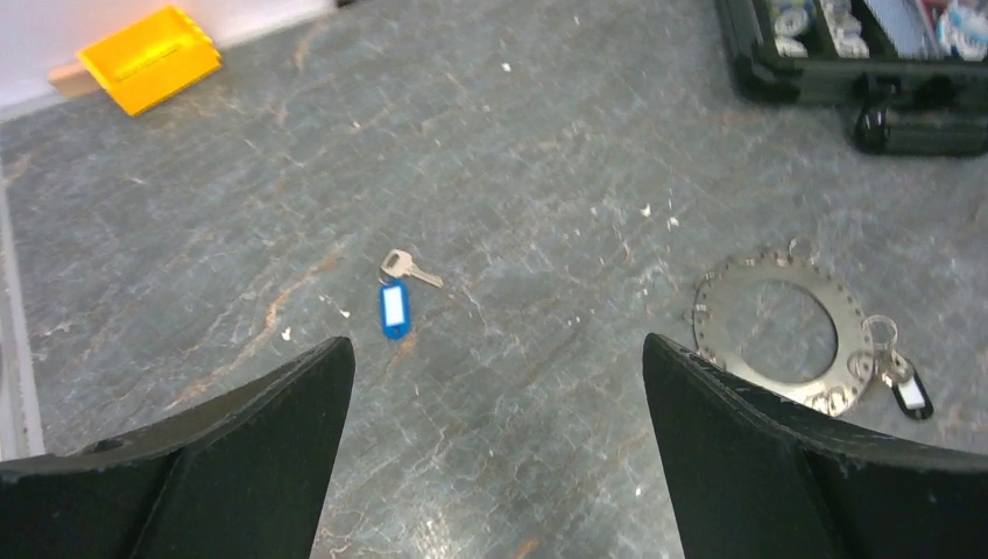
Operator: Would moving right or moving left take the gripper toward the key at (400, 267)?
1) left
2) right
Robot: 1)
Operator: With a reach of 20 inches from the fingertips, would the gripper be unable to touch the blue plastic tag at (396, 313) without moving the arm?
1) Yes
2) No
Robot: 2)
